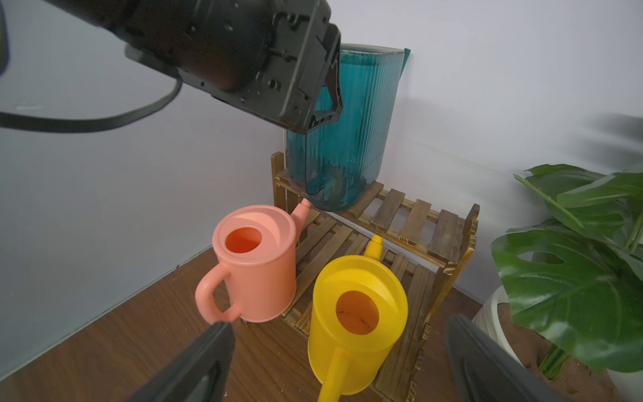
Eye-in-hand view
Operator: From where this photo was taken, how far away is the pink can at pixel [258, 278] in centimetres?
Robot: 26.4 centimeters
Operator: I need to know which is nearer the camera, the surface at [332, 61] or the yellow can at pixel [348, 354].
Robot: The surface at [332, 61]
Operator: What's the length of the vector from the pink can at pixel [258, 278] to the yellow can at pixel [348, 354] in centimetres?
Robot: 13.0 centimeters
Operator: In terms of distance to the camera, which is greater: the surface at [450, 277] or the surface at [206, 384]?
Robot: The surface at [450, 277]
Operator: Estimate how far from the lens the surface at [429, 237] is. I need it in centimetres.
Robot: 31.5 centimeters
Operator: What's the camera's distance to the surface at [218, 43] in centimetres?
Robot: 11.7 centimeters
